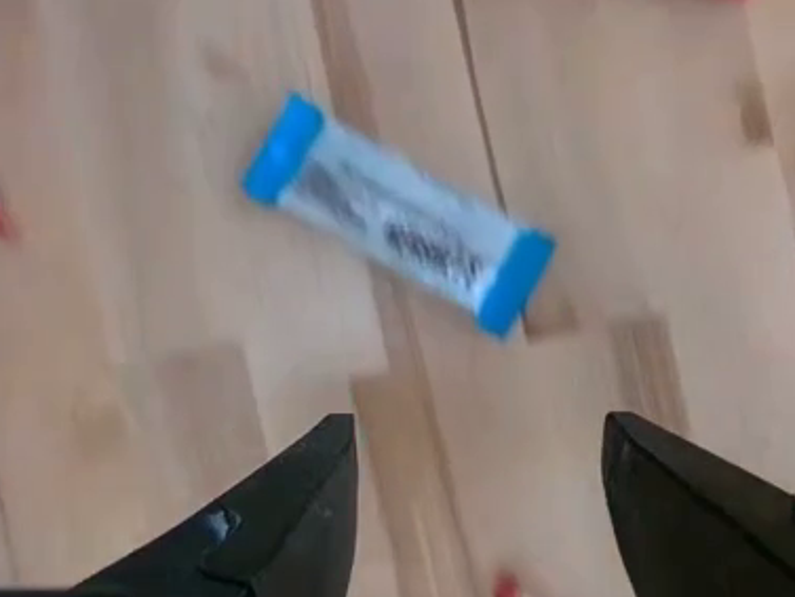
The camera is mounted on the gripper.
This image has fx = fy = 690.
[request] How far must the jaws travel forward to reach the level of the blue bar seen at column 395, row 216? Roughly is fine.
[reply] 11 centimetres in the pointing direction.
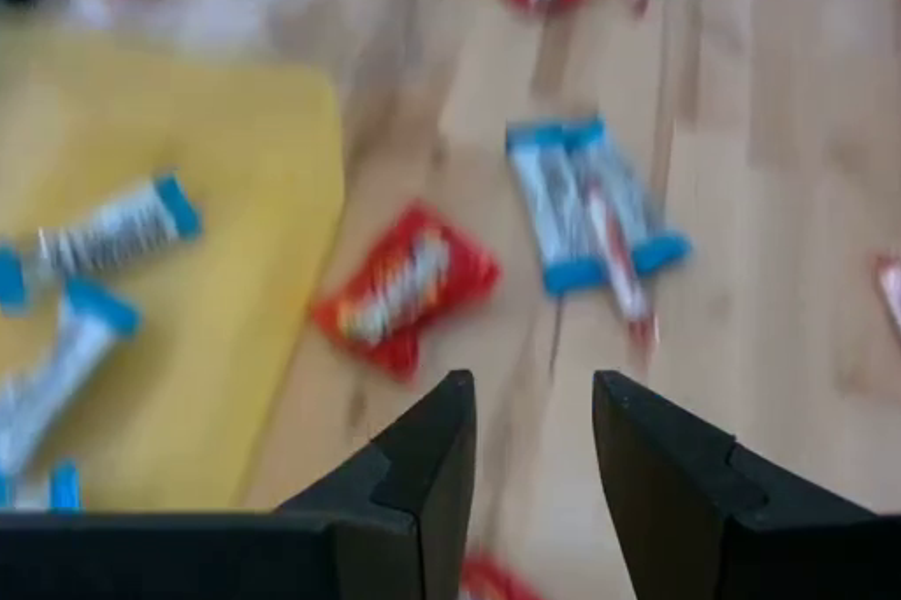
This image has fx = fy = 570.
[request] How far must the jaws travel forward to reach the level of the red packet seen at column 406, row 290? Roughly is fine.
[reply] 15 centimetres in the pointing direction.
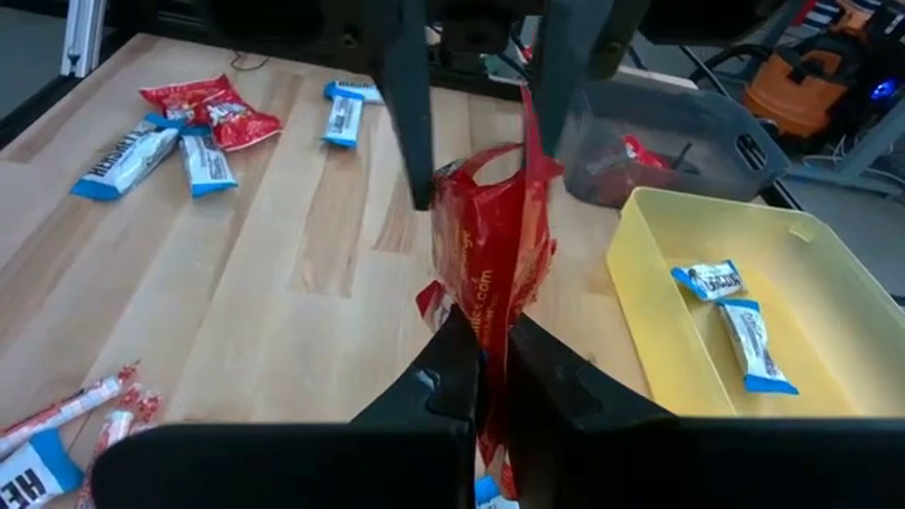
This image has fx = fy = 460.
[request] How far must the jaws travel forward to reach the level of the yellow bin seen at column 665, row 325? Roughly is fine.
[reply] 17 centimetres in the pointing direction.
